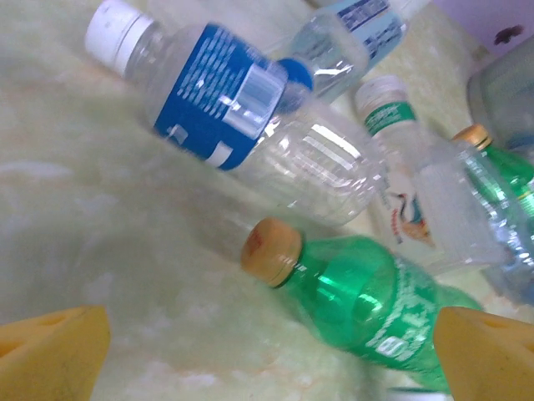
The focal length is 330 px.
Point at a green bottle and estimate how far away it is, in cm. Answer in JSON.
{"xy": [367, 305], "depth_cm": 14.9}
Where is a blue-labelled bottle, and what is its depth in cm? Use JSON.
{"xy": [218, 104], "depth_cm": 14.5}
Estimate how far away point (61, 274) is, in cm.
14.0
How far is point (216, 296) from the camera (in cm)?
17.1
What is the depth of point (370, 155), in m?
0.174
